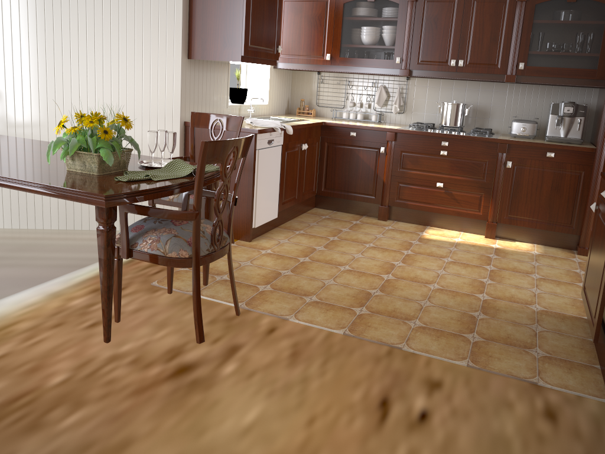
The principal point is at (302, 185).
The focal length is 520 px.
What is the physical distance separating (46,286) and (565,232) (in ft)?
11.9

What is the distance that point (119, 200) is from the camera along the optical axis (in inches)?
67.6

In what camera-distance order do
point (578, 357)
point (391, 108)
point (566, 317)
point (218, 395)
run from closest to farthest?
point (218, 395)
point (578, 357)
point (566, 317)
point (391, 108)

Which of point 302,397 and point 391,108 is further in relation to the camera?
point 391,108

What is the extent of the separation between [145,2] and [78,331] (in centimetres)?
226

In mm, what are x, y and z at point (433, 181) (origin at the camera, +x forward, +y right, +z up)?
(4399, 1102, 29)

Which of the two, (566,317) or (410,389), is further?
(566,317)

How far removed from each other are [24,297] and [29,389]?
2.84ft

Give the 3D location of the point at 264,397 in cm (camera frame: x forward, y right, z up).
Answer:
(195, -14, -79)

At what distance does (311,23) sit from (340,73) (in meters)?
0.57

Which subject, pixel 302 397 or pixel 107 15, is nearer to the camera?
pixel 302 397

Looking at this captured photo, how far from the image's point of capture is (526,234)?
4.19 m

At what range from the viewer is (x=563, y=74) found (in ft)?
13.1

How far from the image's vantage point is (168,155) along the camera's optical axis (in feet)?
12.4

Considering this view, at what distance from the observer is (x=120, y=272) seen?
1978 mm

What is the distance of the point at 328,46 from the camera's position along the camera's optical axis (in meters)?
4.70

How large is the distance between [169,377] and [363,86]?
3.69m

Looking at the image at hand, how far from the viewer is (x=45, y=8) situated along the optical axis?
347 cm

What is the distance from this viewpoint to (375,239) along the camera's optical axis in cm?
402

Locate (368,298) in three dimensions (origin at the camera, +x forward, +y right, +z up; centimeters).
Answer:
(289, 37, -63)

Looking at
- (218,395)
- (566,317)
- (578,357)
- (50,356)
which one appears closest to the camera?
(218,395)

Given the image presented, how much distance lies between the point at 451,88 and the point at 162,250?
11.9ft

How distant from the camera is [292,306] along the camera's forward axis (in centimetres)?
272
